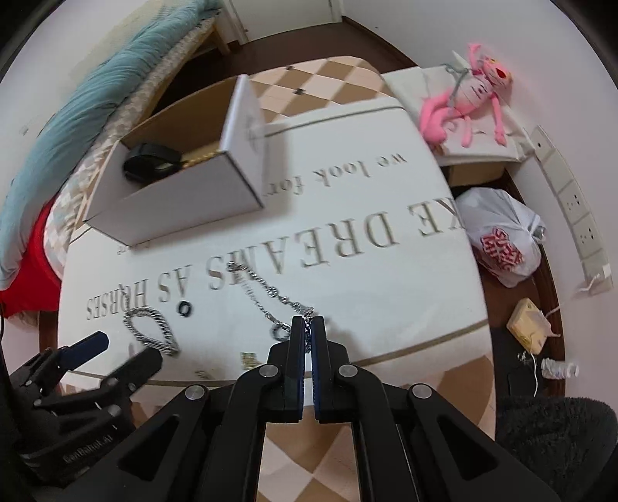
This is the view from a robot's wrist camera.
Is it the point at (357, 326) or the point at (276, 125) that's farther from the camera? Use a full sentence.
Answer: From the camera's viewpoint, the farther of the point at (357, 326) and the point at (276, 125) is the point at (276, 125).
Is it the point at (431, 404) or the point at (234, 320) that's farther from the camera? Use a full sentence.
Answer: From the camera's viewpoint, the farther of the point at (431, 404) and the point at (234, 320) is the point at (234, 320).
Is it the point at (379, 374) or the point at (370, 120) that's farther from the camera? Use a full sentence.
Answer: From the camera's viewpoint, the farther of the point at (379, 374) and the point at (370, 120) is the point at (370, 120).
